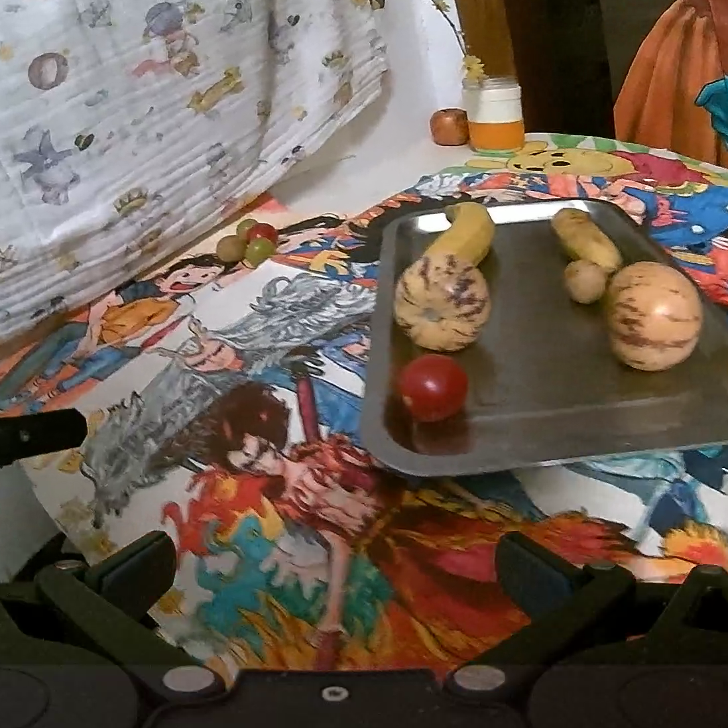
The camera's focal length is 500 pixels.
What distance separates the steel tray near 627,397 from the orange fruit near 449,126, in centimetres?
About 58.3cm, straight-line.
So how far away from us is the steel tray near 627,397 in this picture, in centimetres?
20.2cm or so.
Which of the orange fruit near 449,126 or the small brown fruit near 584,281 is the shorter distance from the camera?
Should be the small brown fruit.
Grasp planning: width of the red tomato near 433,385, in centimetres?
Around 3.0cm across.
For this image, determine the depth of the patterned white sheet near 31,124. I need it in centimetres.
It's roughly 29.4cm from the lens.
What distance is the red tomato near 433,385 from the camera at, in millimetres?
Somewhere near 207mm.
